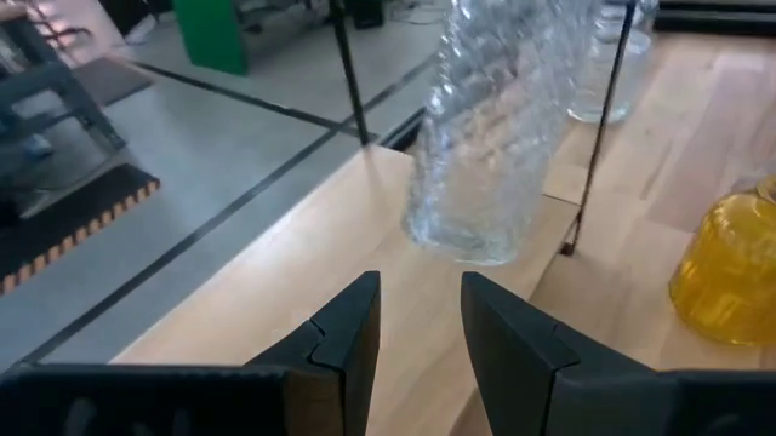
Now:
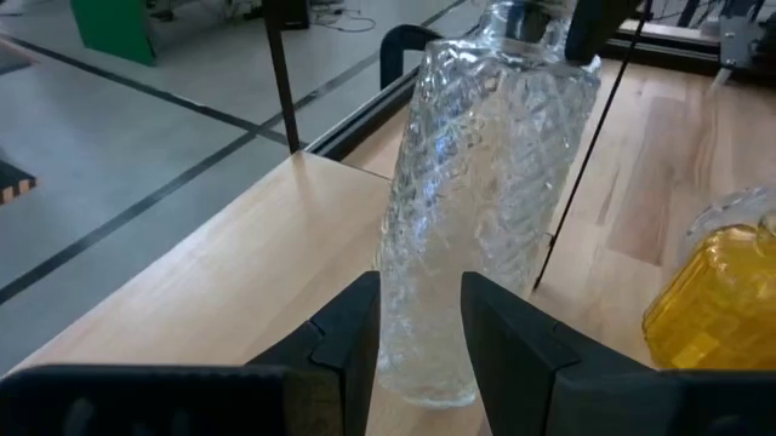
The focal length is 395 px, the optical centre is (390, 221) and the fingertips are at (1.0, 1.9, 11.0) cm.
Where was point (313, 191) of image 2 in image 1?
[380, 180]
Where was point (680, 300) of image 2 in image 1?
[698, 264]
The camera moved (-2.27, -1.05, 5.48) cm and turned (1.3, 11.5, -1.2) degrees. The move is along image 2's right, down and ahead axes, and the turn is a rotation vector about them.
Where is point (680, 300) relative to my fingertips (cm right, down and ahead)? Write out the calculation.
Same point in image 1: (698, 264)
Lens distortion: small
Corrected for the turn = (698, 264) rotated by (-1.3, -11.5, 1.2) degrees = (586, 272)
Disparity in x = 586 - 680 = -94 px
Pixels from centre = 586 - 390 = 196 px
Depth = (focal length × move right - pixels from centre × move ahead) / disparity = (395 × (-2.27) - 196 × 5.48) / (-94) = (-896.65 - 1074.08) / (-94) = -1970.73 / (-94) = 21.0 cm
Right of the camera ≈ 15.7 cm
Down from the camera ≈ 4.3 cm
Offset = (right, down, depth) - fingertips = (15.7, 4.3, 21.0) - (1.0, 1.9, 11.0) = (14.7, 2.4, 10.0) cm
Between the fingers? no
